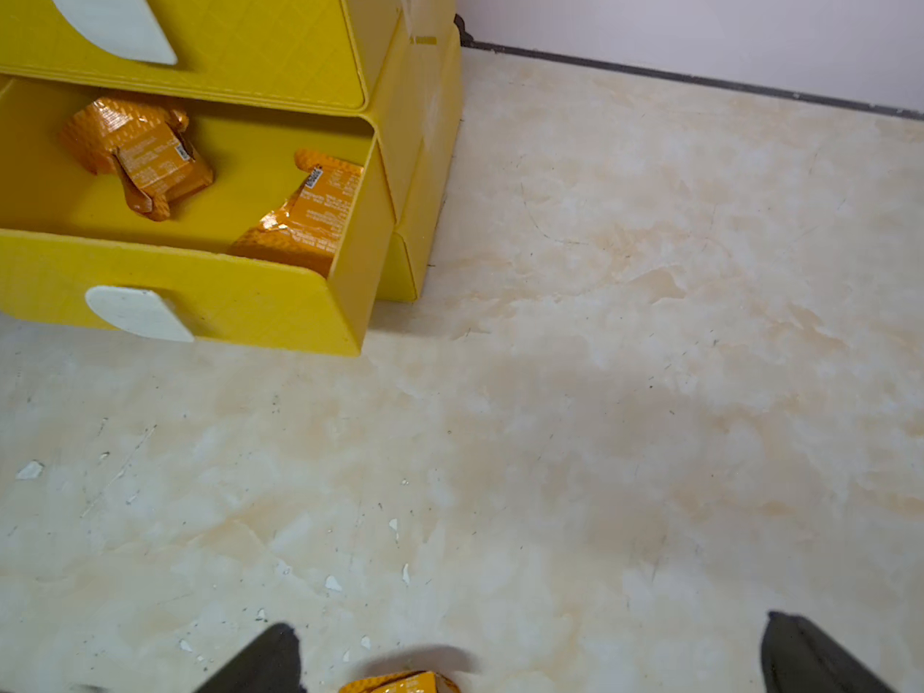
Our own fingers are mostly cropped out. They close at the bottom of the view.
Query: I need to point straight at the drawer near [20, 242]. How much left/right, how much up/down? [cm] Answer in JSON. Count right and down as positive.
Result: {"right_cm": -20.9, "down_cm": -4.1}
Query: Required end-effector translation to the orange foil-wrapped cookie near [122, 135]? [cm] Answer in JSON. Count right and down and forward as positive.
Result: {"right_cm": -24.0, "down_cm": -7.3, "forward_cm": 24.3}
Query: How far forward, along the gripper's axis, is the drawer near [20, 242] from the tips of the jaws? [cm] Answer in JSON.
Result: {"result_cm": 13.3}
